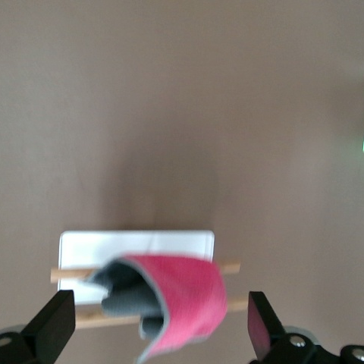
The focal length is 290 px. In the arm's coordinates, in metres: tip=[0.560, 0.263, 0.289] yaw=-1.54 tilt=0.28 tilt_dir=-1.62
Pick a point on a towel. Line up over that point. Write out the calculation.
Towel: at (187, 292)
Spot straight below the gripper: (121, 207)
Error right in the image ≈ 0.044 m
Error up in the image ≈ -0.052 m
Image right, in the arm's axes = (cos(yaw), sin(yaw)) = (cos(-1.54), sin(-1.54)) = (0.031, -1.000)
Image up, in the arm's axes = (-sin(yaw), cos(yaw)) = (1.000, 0.031)
Move = error right * image right + error up * image up = 0.044 * (0.031, -1.000) + (-0.052) * (1.000, 0.031) = (-0.051, -0.046) m
Goal = tip + move = (0.560, 0.263) + (-0.051, -0.046) = (0.509, 0.217) m
Distance to move = sqrt((-0.051)^2 + (-0.046)^2) = 0.069 m
Lined up before moving (within 0.02 m)? 0.069 >= 0.02, so no
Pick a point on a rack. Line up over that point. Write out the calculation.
Rack: at (137, 244)
Spot straight below the gripper: (121, 207)
Error right in the image ≈ 0.021 m
Error up in the image ≈ -0.057 m
Image right, in the arm's axes = (cos(yaw), sin(yaw)) = (cos(-1.54), sin(-1.54)) = (0.031, -1.000)
Image up, in the arm's axes = (-sin(yaw), cos(yaw)) = (1.000, 0.031)
Move = error right * image right + error up * image up = 0.021 * (0.031, -1.000) + (-0.057) * (1.000, 0.031) = (-0.056, -0.023) m
Goal = tip + move = (0.560, 0.263) + (-0.056, -0.023) = (0.504, 0.240) m
Distance to move = sqrt((-0.056)^2 + (-0.023)^2) = 0.061 m
Lined up before moving (within 0.02 m)? 0.061 >= 0.02, so no
